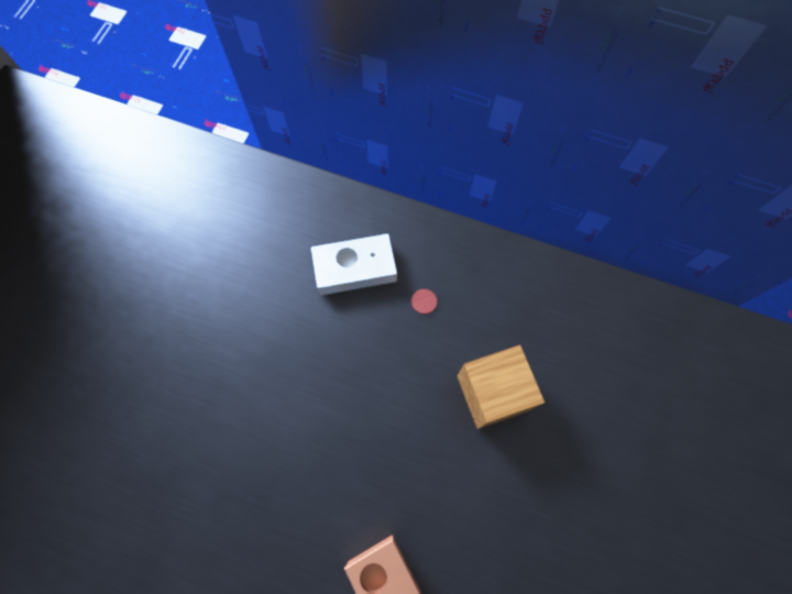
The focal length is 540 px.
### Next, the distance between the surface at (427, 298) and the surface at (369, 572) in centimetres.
23.0

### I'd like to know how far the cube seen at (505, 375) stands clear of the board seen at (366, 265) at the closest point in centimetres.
10.3

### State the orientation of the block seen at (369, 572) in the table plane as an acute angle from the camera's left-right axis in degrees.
61

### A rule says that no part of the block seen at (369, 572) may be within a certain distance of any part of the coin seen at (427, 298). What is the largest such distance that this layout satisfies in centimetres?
18.8

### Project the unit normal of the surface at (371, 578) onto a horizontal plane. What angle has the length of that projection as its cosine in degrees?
90

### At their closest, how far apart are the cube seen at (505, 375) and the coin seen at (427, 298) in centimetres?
6.2

